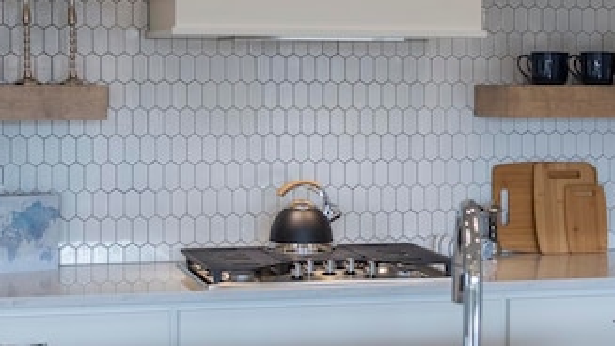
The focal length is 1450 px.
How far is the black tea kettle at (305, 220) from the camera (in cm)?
435.5
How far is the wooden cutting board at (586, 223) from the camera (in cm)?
482.4
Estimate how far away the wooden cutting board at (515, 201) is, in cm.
480.9
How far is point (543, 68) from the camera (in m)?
4.676
